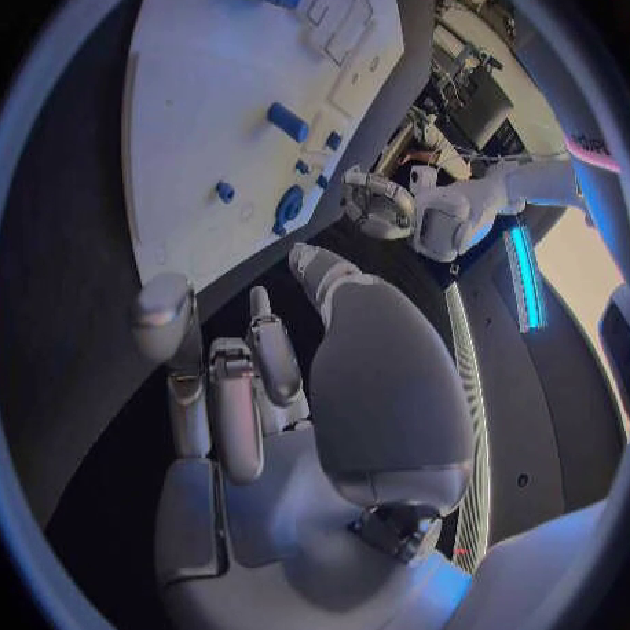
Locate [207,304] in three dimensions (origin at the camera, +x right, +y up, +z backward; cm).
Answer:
(-17.8, 1.4, -27.5)

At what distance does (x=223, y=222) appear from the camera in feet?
0.60

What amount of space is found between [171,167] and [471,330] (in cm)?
243.1

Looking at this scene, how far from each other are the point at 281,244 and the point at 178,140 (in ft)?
1.12

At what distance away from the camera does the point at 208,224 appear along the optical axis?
161mm

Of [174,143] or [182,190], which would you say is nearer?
[174,143]

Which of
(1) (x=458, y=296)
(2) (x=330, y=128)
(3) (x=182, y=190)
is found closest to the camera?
(3) (x=182, y=190)

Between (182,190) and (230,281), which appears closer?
(182,190)

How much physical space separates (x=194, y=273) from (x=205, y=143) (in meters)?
0.13

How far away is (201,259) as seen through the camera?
18.9 centimetres

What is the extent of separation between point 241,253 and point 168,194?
17.5 cm

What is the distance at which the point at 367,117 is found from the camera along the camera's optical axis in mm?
303

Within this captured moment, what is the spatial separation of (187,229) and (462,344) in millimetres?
2314

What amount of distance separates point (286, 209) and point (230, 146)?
17.5 cm

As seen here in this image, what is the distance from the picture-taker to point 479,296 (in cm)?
190.5

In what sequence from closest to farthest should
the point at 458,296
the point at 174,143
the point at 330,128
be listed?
1. the point at 174,143
2. the point at 330,128
3. the point at 458,296

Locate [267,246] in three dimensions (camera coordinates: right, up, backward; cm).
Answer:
(-9.5, 11.0, -35.7)

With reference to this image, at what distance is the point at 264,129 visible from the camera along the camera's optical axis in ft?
0.44

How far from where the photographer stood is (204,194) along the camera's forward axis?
12.8cm

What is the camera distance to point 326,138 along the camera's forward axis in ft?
0.77

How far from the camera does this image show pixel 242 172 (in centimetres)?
15.4

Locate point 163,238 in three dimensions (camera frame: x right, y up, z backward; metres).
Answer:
(-0.123, 0.050, -0.116)

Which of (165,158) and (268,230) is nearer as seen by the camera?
(165,158)
